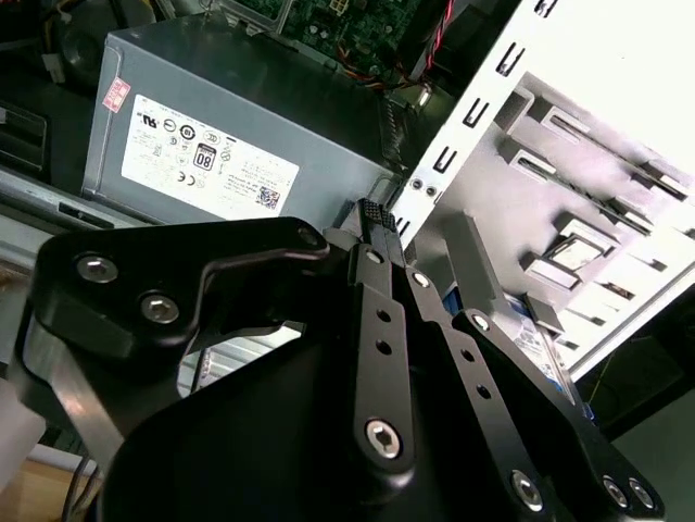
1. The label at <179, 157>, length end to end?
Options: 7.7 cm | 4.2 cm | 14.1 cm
7.7 cm
